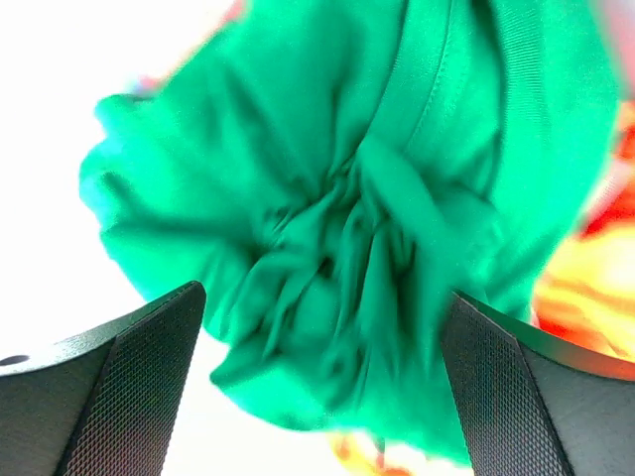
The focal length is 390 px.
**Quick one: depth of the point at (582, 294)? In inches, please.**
7.1

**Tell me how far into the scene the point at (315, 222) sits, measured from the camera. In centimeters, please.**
17.4

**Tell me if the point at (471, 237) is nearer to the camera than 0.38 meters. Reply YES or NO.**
YES.

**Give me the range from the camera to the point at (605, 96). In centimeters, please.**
14.7

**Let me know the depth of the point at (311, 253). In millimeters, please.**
179

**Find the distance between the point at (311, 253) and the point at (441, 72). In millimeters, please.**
91

